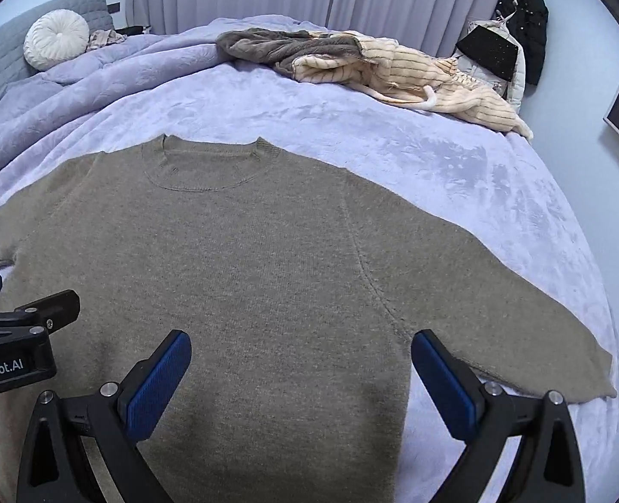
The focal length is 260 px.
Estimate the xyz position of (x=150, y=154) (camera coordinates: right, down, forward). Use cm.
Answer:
(-19.8, -12.4, 27.3)

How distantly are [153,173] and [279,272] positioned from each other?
0.646 feet

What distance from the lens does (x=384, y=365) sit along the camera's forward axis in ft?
0.55

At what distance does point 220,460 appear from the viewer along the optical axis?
11.7cm

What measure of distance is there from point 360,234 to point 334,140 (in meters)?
0.15

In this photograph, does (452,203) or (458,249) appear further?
(452,203)

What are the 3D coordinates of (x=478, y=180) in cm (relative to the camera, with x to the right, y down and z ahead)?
(26.0, -11.1, 33.6)

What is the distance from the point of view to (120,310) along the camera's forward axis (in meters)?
0.17

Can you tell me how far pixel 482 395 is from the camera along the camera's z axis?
0.195ft

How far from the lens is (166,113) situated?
0.33 meters

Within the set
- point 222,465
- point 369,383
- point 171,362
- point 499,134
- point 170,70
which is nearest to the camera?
point 171,362

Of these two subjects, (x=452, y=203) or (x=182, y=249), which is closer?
(x=182, y=249)

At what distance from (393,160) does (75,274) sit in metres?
0.39

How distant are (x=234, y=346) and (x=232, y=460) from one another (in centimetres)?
7.9

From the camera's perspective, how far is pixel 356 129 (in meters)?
0.34

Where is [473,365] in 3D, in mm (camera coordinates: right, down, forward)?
(139, 94, 176)

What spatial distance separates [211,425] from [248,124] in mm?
349

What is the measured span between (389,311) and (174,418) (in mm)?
175

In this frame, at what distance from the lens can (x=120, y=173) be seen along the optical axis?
250 mm

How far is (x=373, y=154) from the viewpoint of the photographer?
0.32 m

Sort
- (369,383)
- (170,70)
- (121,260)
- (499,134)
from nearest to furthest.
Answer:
(369,383), (121,260), (170,70), (499,134)

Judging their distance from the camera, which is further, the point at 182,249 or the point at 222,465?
the point at 182,249

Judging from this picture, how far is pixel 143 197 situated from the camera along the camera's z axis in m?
0.24
